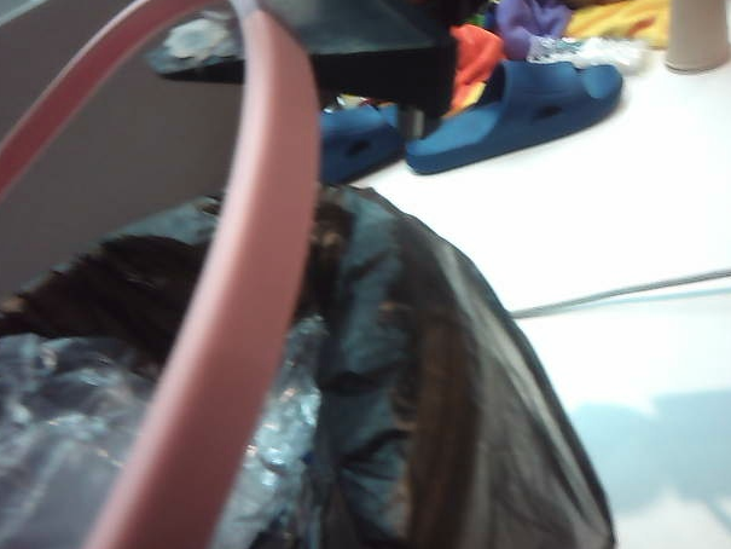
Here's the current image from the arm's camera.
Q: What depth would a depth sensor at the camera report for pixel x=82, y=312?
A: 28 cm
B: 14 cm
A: A: 28 cm
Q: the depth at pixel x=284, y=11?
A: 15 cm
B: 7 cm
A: A: 15 cm
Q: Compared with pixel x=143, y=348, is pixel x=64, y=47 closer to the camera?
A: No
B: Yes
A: A: No
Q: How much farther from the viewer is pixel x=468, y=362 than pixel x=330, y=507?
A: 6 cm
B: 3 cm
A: B: 3 cm
